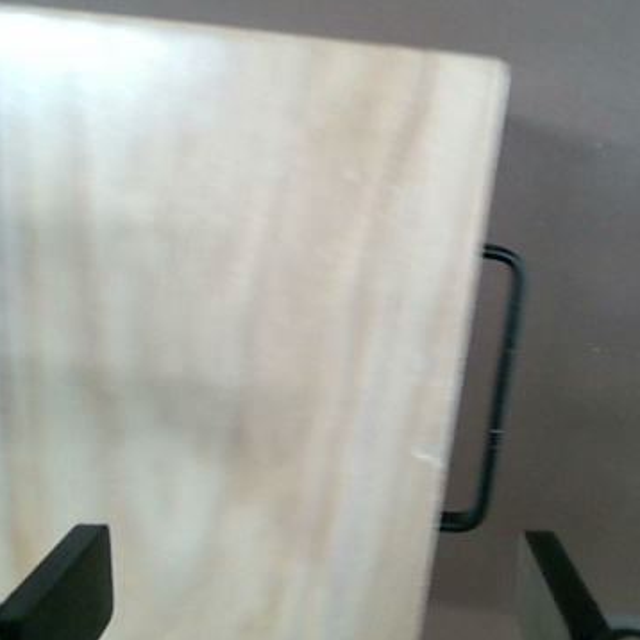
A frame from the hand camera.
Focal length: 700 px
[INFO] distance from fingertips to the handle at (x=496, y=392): 15.3in
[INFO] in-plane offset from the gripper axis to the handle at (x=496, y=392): 4.5in to the right, 1.4in down
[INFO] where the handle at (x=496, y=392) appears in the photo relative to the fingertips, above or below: above
